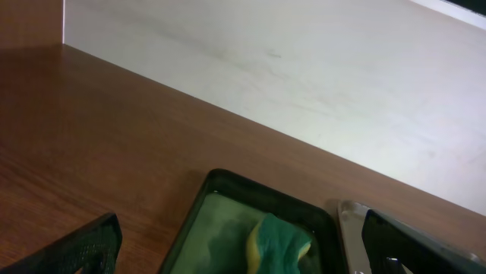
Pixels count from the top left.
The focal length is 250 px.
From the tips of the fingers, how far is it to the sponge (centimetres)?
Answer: 21.5 centimeters
